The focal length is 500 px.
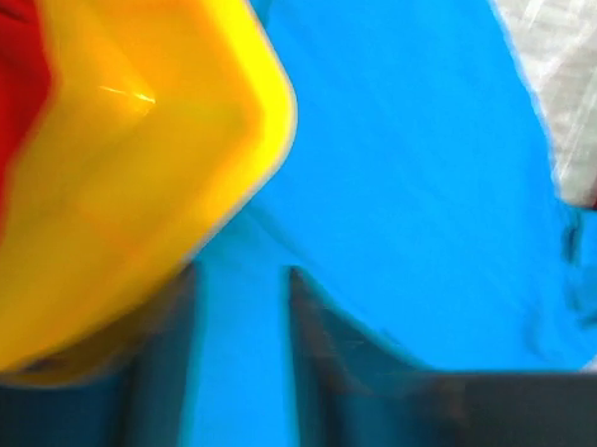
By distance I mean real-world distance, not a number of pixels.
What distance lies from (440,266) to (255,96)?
25.0 cm

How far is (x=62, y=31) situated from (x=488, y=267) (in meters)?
0.35

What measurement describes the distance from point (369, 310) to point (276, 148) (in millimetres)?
191

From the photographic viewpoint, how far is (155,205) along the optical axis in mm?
142

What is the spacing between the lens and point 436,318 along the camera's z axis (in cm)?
37.1

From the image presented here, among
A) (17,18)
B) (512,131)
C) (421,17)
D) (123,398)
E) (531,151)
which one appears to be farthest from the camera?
(531,151)

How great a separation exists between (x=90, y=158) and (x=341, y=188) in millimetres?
133

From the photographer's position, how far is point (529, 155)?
387 millimetres

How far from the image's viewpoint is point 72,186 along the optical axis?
0.532 ft

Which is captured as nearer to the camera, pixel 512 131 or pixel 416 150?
pixel 416 150

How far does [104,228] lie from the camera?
0.15m

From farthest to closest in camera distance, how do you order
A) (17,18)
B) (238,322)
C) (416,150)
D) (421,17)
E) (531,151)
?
1. (531,151)
2. (416,150)
3. (421,17)
4. (238,322)
5. (17,18)

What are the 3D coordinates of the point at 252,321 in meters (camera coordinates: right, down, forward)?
(-0.023, 0.048, 0.245)

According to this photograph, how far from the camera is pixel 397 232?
0.30 metres

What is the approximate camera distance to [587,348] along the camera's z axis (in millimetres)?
577

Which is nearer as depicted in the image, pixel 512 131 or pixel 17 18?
pixel 17 18

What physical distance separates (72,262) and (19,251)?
26 millimetres

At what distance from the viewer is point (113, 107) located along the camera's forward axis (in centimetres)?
16.6

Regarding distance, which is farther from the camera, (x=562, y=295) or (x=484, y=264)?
(x=562, y=295)

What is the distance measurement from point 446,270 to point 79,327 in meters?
0.29

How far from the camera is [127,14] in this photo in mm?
144

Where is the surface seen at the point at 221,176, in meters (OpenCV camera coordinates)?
(-0.022, -0.013, 0.139)

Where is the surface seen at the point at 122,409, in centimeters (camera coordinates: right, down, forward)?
(-2.4, 2.6, 6.7)
